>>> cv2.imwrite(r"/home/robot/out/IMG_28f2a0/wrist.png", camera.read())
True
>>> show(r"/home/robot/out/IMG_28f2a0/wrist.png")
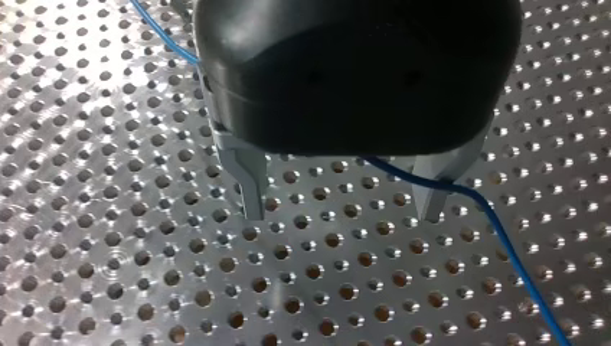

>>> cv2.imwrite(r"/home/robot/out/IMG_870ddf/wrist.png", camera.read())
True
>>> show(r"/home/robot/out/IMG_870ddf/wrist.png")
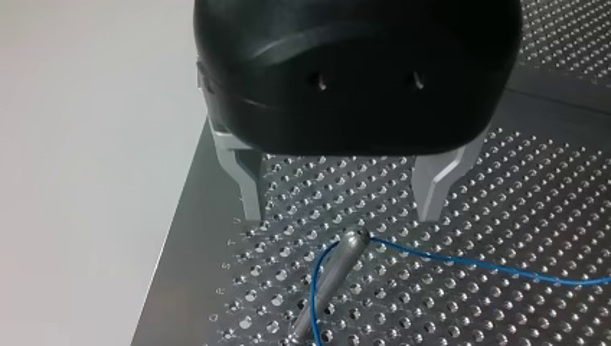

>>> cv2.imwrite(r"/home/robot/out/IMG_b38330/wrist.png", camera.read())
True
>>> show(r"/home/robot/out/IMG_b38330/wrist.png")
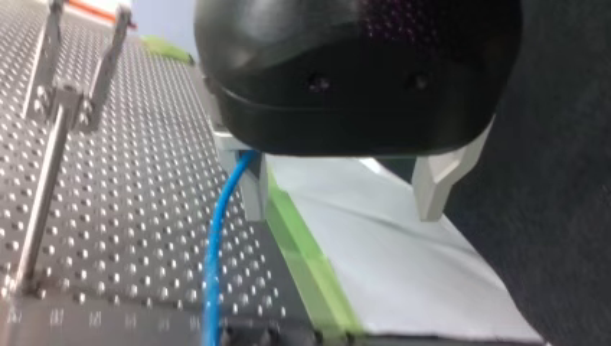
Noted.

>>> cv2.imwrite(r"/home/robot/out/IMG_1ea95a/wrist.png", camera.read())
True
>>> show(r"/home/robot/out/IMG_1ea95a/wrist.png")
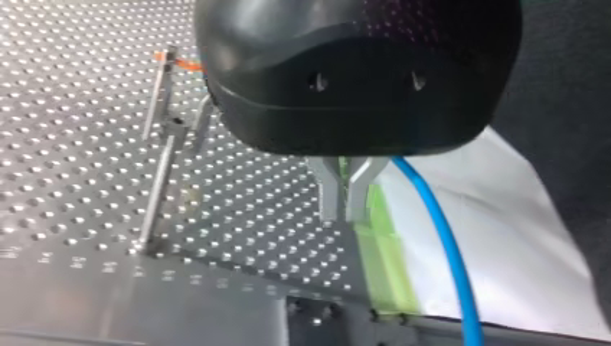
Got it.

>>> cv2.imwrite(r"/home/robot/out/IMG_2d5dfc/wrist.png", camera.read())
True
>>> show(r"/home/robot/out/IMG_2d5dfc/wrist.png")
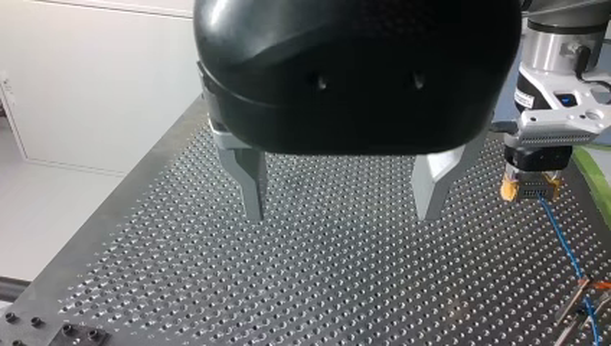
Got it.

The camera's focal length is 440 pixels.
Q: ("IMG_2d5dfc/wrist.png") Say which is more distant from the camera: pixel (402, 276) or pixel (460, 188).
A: Pixel (460, 188).
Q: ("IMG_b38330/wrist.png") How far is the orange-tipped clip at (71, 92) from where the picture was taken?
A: About 20.8 cm.
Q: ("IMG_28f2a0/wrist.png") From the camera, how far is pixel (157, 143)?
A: About 26.2 cm.
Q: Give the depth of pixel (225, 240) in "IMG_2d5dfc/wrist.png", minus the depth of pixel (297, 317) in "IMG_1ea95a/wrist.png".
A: 28.6 cm.
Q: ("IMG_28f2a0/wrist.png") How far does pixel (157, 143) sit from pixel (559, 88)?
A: About 25.2 cm.
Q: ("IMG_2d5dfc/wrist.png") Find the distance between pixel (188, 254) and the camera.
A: About 59.5 cm.
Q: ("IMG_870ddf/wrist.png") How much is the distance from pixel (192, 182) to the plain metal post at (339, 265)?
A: About 20.5 cm.
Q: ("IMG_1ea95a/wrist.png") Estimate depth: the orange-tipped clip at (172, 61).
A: About 22.7 cm.
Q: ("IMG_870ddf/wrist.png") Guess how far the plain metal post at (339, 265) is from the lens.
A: About 20.4 cm.
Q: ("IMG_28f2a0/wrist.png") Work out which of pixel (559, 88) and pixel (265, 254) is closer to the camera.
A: Pixel (265, 254).
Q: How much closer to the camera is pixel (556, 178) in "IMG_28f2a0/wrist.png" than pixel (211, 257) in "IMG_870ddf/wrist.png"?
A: 8.7 cm.
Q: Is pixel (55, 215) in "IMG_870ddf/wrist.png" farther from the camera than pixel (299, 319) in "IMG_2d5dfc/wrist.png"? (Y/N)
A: N.
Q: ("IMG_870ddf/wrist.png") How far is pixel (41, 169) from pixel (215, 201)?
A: About 14.1 cm.
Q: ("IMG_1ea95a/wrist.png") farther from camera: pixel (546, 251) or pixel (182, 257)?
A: Pixel (546, 251).
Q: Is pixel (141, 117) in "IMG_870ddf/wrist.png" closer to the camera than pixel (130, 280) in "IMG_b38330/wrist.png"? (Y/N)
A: N.
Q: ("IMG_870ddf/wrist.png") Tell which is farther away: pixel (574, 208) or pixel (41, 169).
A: Pixel (574, 208).
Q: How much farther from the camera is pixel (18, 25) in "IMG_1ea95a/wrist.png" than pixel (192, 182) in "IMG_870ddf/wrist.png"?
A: 7.5 cm.
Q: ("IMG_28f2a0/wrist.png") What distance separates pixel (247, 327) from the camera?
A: About 21.6 cm.
